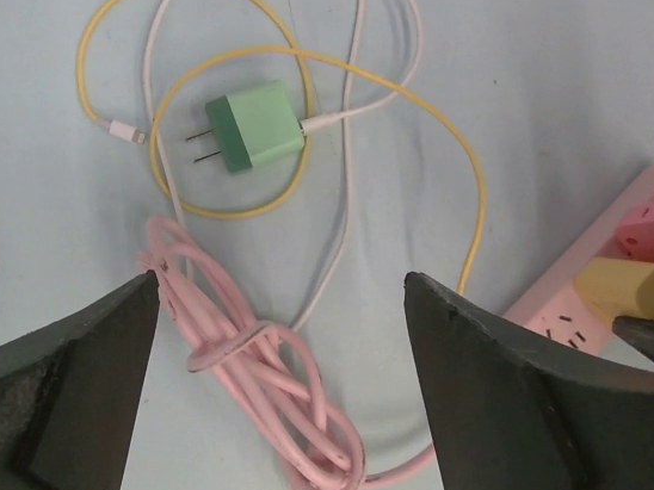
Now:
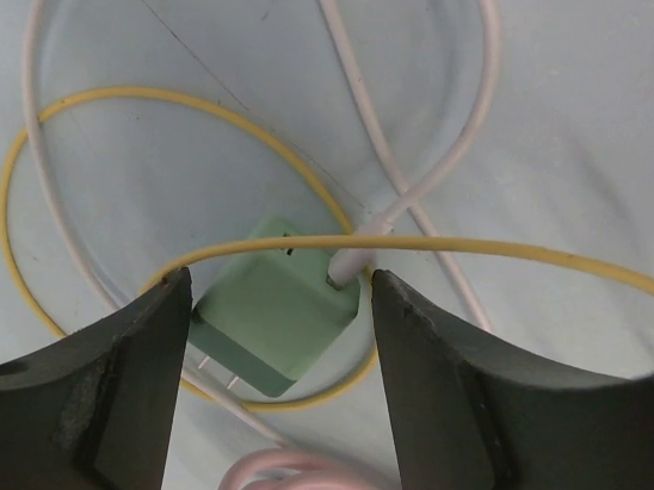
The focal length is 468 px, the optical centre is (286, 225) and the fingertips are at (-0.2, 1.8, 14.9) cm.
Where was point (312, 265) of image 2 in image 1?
[295, 111]
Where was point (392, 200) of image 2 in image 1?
[337, 111]
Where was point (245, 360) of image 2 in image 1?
[232, 138]
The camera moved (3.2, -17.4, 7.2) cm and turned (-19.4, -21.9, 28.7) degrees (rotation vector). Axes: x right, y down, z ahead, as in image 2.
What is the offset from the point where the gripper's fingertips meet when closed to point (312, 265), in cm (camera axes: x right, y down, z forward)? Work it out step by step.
Same point in image 1: (295, 111)
Lens distortion: small
Corrected for the turn = (295, 111) rotated by (19.4, 21.9, -28.7) degrees = (377, -126)
Parallax in y = -126 - 265 = -391 px
Pixels from centre = -126 - 225 = -351 px
Depth = (focal length * move down - pixels from centre * move ahead) / parallax = (468 * (-17.4) - (-351) * 7.2) / (-391) = (-8143.2 - (-2527.2)) / (-391) = -5616 / (-391) = 14.4 cm
Right of the camera = (x - centre x) * depth / focal length = (312 - 286) * 14.4 / 468 = 0.8 cm
Down from the camera = (y - centre y) * depth / focal length = (265 - 225) * 14.4 / 468 = 1.2 cm
From the fingertips = (right, down, depth) - fingertips = (0.8, 1.2, 14.4) - (-0.2, 1.8, 14.9) = (1.0, -0.6, -0.5) cm
Between the fingers? yes
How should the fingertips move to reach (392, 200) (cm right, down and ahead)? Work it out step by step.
Same point in image 1: (337, 111)
Lens distortion: small
Corrected for the turn = (337, 111) rotated by (19.4, 21.9, -28.7) degrees = (425, -165)
Parallax in y = -165 - 200 = -365 px
Pixels from centre = -165 - 225 = -390 px
Depth = (focal length * move down - pixels from centre * move ahead) / parallax = (468 * (-17.4) - (-390) * 7.2) / (-365) = (-8143.2 - (-2808)) / (-365) = -5335.2 / (-365) = 14.6 cm
Right of the camera = (x - centre x) * depth / focal length = (392 - 286) * 14.6 / 468 = 3.3 cm
Down from the camera = (y - centre y) * depth / focal length = (200 - 225) * 14.6 / 468 = -0.8 cm
From the fingertips = (right, down, depth) - fingertips = (3.3, -0.8, 14.6) - (-0.2, 1.8, 14.9) = (3.5, -2.6, -0.3) cm
Between the fingers? no
